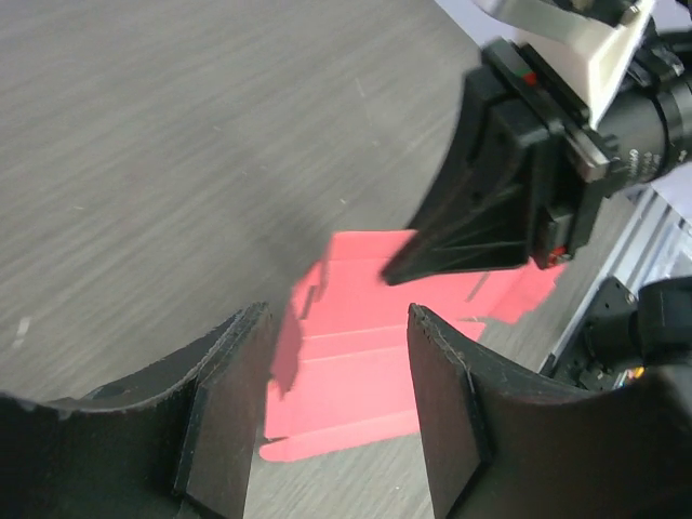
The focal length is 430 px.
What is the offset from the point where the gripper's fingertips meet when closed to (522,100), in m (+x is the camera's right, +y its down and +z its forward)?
(0.071, -0.081, 0.014)

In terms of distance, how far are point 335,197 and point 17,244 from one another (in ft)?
0.95

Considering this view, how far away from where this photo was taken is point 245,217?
421 millimetres

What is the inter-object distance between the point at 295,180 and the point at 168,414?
1.336 ft

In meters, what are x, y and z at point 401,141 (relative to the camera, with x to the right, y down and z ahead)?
(0.067, -0.149, 0.524)

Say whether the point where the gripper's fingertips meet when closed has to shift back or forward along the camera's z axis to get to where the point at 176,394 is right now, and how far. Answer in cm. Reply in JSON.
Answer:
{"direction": "back", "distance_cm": 7.8}

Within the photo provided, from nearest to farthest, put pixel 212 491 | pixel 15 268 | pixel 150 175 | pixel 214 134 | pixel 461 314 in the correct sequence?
1. pixel 212 491
2. pixel 461 314
3. pixel 15 268
4. pixel 150 175
5. pixel 214 134

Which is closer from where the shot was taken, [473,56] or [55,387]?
[55,387]

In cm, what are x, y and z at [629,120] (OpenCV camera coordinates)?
(11.8, -5.9, 17.5)

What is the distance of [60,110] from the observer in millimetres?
395

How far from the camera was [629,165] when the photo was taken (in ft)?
0.60

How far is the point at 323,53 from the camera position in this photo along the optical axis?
0.53 m

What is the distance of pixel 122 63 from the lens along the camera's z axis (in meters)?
0.43

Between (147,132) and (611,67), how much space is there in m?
0.40

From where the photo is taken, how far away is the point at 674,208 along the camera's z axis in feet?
2.17

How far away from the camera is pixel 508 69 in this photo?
0.17 metres

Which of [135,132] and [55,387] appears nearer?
[55,387]

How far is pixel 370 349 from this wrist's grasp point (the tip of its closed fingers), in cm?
17.3

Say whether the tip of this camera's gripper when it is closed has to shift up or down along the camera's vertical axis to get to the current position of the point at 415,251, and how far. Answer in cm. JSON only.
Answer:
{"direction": "up", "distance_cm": 2.4}

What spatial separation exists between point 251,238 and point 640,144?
1.063 ft

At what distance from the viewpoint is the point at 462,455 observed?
0.272ft

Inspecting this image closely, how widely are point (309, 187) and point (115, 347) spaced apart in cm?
24.0

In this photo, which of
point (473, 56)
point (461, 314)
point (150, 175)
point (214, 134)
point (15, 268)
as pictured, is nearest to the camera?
point (461, 314)

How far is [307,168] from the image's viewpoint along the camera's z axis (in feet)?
1.52

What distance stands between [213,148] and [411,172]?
228 millimetres

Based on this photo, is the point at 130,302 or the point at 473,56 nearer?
the point at 130,302

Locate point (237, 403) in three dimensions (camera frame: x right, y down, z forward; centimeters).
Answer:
(-2.7, 3.5, 10.5)
